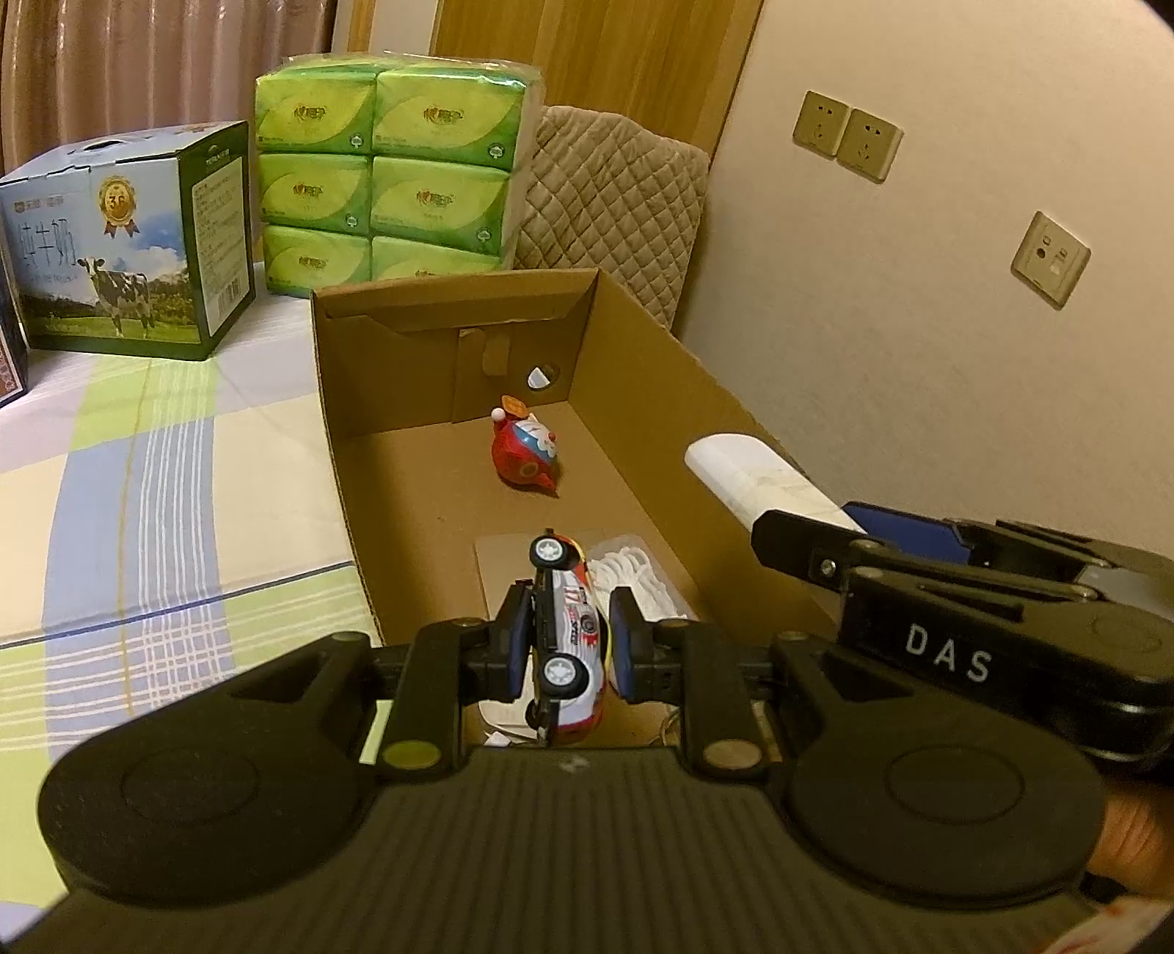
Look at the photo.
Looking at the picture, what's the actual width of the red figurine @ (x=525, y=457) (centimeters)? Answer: 4.5 centimeters
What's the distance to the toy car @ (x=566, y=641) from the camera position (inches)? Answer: 5.0 inches
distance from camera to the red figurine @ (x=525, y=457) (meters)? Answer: 0.366 meters
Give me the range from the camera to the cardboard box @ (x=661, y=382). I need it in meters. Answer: 0.354 meters
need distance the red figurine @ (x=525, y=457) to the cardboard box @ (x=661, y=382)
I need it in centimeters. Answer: 10.3 centimeters
